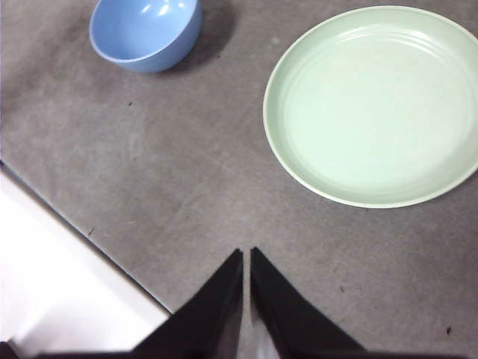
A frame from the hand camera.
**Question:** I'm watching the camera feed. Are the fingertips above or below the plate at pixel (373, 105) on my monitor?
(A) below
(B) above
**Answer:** A

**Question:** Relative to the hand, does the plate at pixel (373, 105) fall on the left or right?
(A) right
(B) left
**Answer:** A

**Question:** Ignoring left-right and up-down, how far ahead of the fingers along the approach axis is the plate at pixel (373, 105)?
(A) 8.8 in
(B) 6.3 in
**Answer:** A

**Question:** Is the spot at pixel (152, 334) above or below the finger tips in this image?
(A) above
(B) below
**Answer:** B

